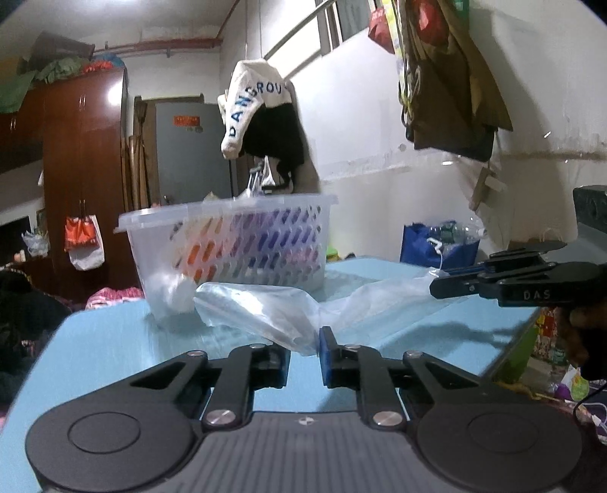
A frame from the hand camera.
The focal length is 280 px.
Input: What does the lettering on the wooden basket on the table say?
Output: The basket is plastic rather than wooden, and I can't see any lettering on it.
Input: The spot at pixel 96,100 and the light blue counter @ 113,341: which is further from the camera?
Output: spot at pixel 96,100
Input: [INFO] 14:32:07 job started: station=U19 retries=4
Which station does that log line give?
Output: The log line gives the station as U19.
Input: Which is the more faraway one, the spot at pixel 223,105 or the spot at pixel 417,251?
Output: spot at pixel 223,105
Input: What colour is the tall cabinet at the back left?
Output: Reddish brown
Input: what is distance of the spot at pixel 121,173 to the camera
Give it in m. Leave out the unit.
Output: 1.87
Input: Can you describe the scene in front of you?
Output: I'm looking across a tabletop in a cluttered room, with a perforated plastic basket on it and a piece of clear plastic held up between my gripper and another one on the right. Behind the table there are clothes hanging by a worn wall, a tall wooden cabinet and a closed door. Bags and other belongings are piled around the room.
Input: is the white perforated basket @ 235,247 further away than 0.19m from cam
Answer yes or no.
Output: yes
